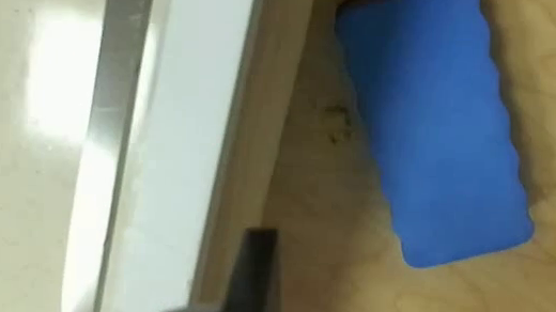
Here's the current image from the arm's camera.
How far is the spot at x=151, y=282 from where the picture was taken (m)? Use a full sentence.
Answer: Looking through the camera, the spot at x=151, y=282 is about 0.181 m away.
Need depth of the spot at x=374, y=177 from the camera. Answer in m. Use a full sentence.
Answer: The distance from the camera to the spot at x=374, y=177 is 0.319 m.
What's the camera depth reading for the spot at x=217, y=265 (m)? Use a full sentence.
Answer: From the viewpoint of this photo, the spot at x=217, y=265 is 0.192 m away.
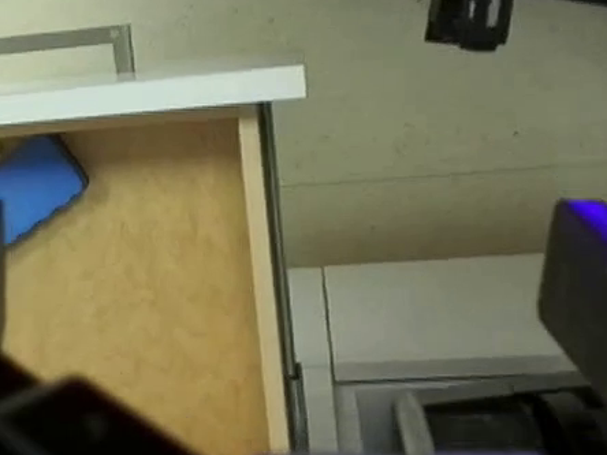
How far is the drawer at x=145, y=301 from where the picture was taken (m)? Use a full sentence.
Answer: Looking through the camera, the drawer at x=145, y=301 is about 0.739 m away.
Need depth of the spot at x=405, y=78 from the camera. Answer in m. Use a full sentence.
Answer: The distance from the camera to the spot at x=405, y=78 is 1.313 m.
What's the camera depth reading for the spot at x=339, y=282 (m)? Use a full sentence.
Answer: From the viewpoint of this photo, the spot at x=339, y=282 is 1.290 m away.
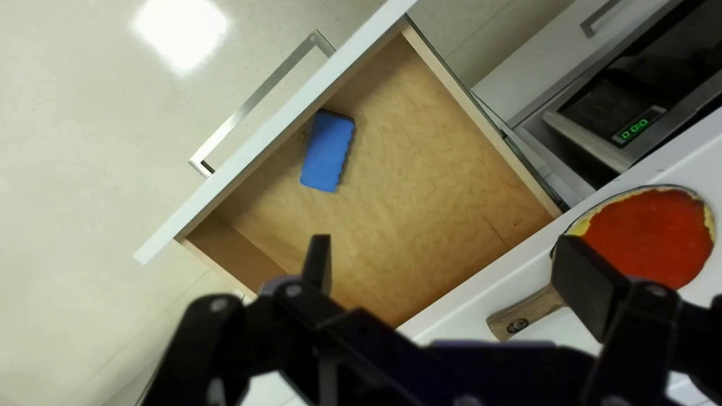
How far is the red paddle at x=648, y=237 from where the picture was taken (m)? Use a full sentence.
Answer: Looking through the camera, the red paddle at x=648, y=237 is about 0.415 m away.
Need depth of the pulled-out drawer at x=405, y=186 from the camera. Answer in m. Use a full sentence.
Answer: The distance from the camera to the pulled-out drawer at x=405, y=186 is 0.600 m.
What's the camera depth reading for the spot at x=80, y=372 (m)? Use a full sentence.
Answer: From the viewpoint of this photo, the spot at x=80, y=372 is 1.581 m away.
